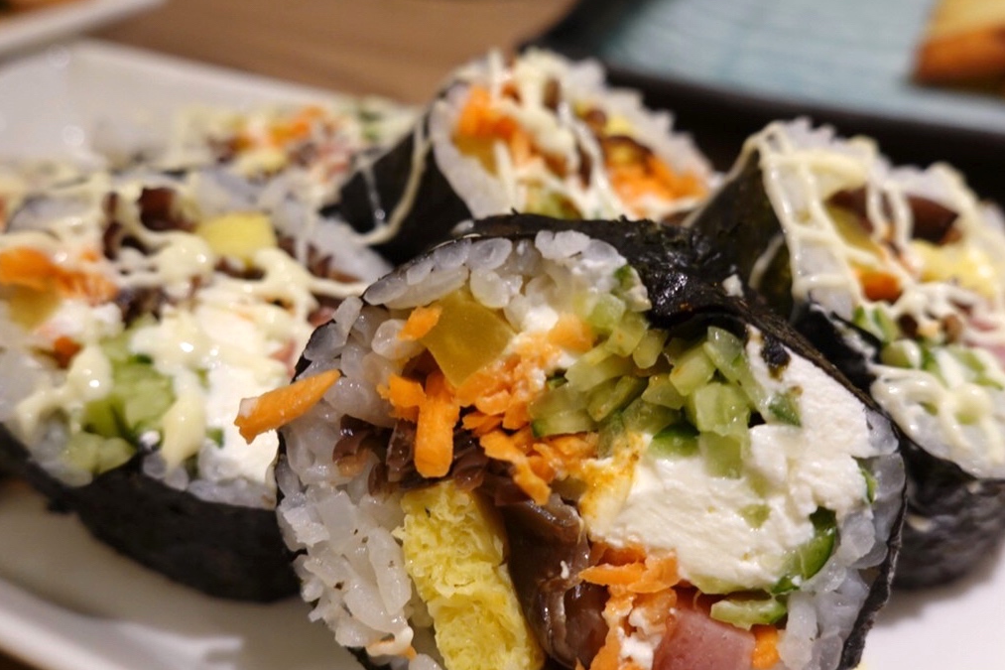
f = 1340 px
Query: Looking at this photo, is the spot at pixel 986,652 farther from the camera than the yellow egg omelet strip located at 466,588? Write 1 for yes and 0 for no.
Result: 1
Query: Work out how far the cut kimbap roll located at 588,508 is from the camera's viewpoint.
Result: Maybe 4.7 in.
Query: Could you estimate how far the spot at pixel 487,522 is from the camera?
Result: 4.8 in from the camera.
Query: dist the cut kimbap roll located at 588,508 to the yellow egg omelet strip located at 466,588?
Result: Estimated: 0.5 in.
